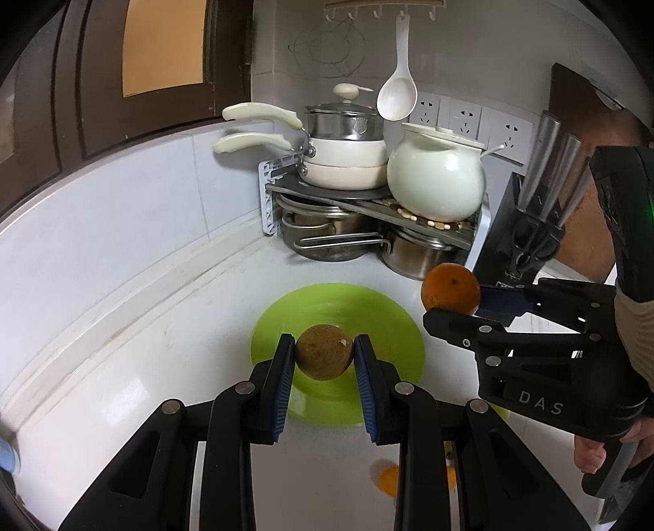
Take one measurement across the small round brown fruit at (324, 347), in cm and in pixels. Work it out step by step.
Physical size ≈ 2.7 cm
Opposite edges: (324, 324), (324, 381)
Size in pixels = 381 − 324 = 57 px
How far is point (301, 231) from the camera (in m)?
0.431
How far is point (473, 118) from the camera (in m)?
0.347
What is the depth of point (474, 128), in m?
0.357
